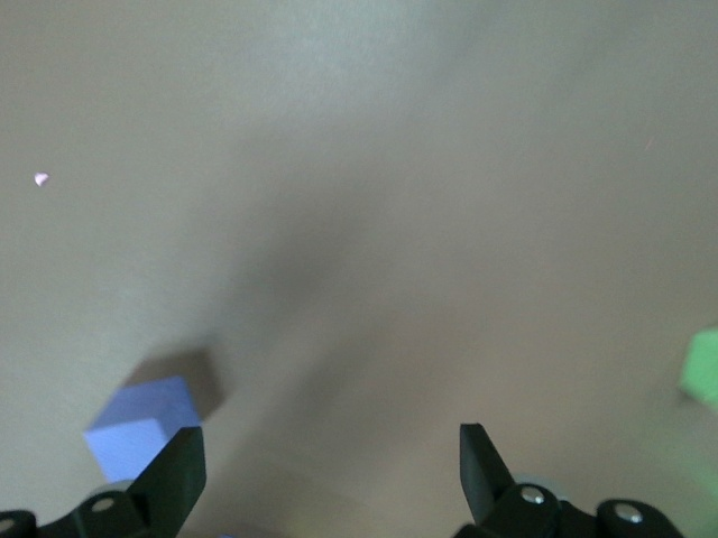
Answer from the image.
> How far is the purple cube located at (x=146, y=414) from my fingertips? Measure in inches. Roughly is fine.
10 inches away.
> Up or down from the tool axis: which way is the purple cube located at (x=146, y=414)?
In the tool frame, pointing straight at the purple cube located at (x=146, y=414) requires the gripper to move down.
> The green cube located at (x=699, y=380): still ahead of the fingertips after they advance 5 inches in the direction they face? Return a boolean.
true
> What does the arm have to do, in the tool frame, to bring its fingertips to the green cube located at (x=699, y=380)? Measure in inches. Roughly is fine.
The TCP reaches the green cube located at (x=699, y=380) after a tool-frame translation of 14 inches to the right, 3 inches down and 10 inches forward.
